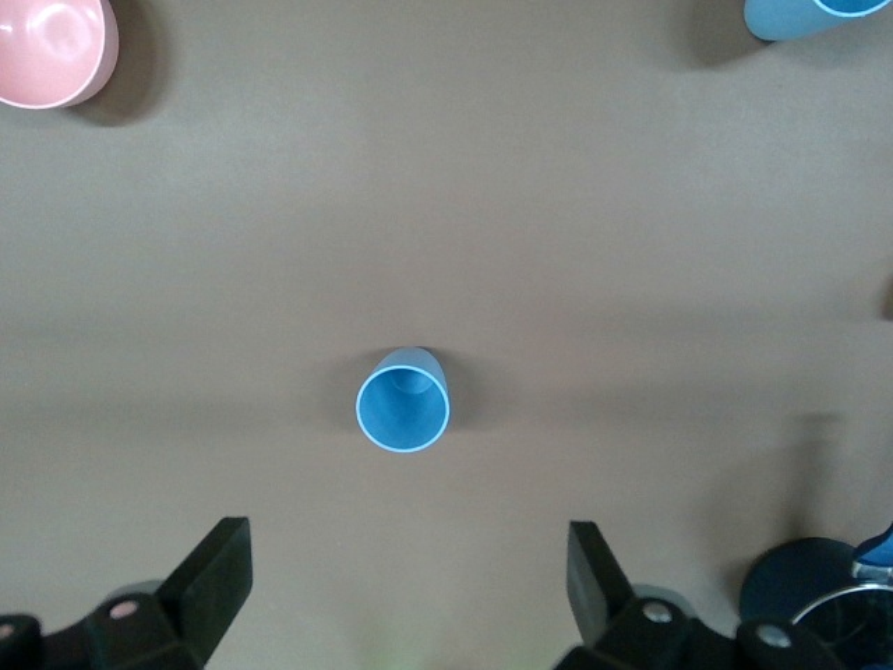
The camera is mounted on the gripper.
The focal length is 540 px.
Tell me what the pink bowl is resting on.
The pink bowl is on a plain greyish surface.

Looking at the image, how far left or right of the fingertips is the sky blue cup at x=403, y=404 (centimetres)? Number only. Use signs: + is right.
-3.1

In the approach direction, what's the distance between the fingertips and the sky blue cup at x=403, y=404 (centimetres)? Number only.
36.5

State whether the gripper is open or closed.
The gripper is open.

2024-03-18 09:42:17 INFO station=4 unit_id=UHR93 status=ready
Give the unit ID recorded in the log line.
UHR93

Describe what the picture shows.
A view from above a plain greyish surface shows blue cups, part of a pink bowl, a dark round container with a blue part at its rim, and two black gripper fingers at the bottom edge.

